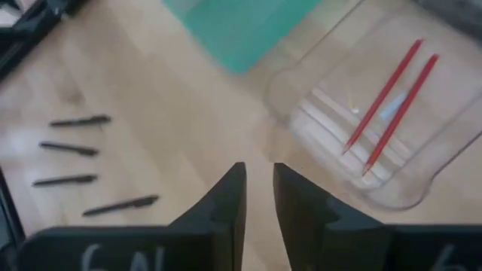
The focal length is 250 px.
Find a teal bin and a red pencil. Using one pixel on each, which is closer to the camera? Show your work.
Teal bin: at (238, 27), depth ≈ 37.9 cm
Red pencil: at (431, 63), depth ≈ 29.1 cm
Depths: 29.1 < 37.9
Closer to the camera: red pencil
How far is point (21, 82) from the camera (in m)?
0.523
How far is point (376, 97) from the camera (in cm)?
30.3
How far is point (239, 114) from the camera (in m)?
0.354
